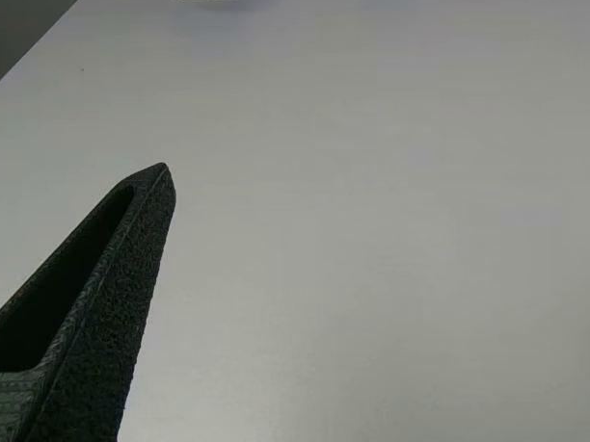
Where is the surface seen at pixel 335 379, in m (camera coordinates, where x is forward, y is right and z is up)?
(0.246, 0.017, -0.062)

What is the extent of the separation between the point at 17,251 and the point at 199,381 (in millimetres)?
130

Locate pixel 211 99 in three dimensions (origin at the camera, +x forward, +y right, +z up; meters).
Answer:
(0.415, -0.053, 0.080)

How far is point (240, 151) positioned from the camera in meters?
0.366

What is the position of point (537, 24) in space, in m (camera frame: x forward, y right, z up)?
(0.452, 0.186, 0.151)

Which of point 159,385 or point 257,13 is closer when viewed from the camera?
point 159,385

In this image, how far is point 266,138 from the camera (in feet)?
1.224

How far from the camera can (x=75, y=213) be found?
0.341 metres

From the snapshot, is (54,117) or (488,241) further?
(54,117)

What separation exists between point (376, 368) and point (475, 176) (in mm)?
131

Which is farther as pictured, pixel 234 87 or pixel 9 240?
pixel 234 87

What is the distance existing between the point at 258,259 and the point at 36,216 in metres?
0.128

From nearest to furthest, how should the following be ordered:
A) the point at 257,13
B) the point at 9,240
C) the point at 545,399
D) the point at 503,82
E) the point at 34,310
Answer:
the point at 34,310
the point at 545,399
the point at 9,240
the point at 503,82
the point at 257,13

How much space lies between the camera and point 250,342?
0.264m

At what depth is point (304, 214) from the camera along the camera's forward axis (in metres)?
0.320

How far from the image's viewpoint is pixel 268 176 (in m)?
0.345

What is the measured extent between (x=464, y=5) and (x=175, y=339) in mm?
367

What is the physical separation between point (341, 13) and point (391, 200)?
0.238 meters

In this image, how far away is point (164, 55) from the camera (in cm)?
47.1

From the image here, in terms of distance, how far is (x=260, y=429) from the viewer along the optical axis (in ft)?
0.770

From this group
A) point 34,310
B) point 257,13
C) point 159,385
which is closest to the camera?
point 34,310

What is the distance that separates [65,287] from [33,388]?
0.070ft

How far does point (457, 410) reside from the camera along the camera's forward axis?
0.228m
